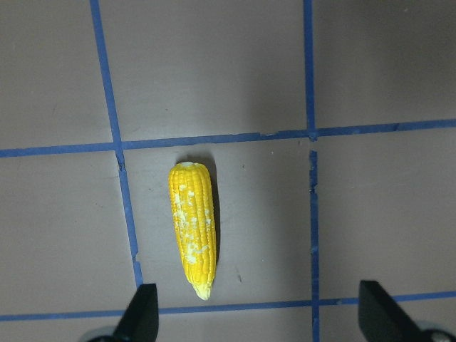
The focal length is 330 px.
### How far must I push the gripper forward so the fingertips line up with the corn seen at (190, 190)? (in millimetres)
210 mm

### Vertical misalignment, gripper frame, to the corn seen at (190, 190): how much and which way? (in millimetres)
up 13 mm

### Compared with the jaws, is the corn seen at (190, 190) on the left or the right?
left

